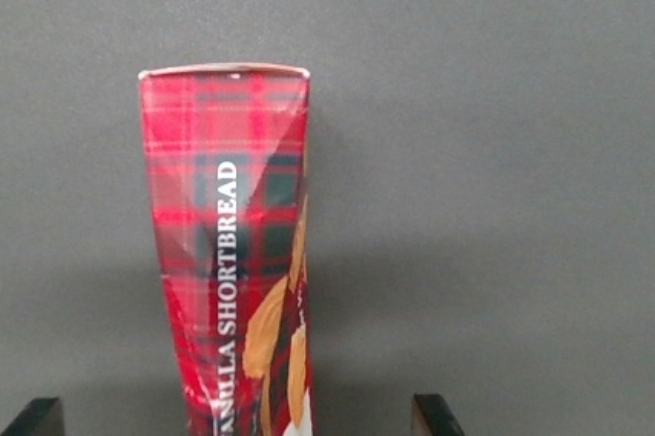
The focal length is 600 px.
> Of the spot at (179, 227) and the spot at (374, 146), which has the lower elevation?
It's the spot at (374, 146).
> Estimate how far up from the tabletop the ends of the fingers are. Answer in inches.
The drop is 3.6 in.
